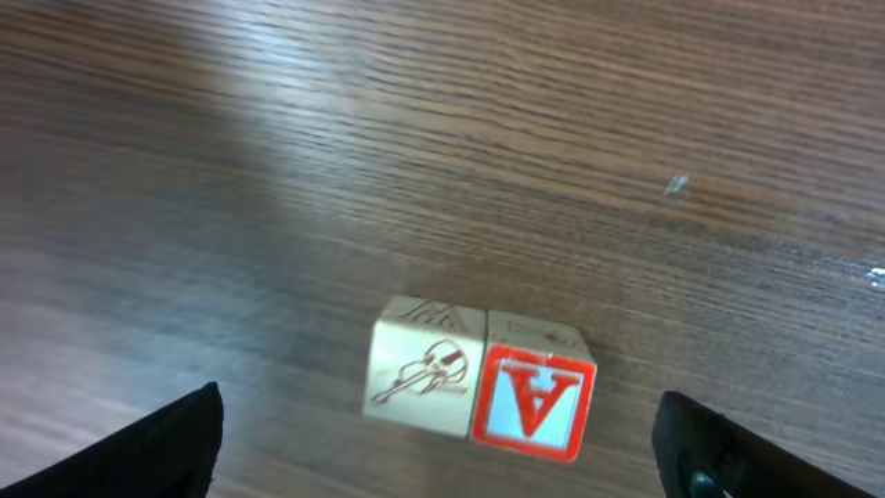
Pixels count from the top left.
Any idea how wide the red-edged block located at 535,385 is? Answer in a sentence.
The width across the red-edged block located at 535,385 works out to 3.0 centimeters.
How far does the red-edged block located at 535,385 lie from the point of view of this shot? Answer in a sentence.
The camera depth at the red-edged block located at 535,385 is 12.3 centimeters.
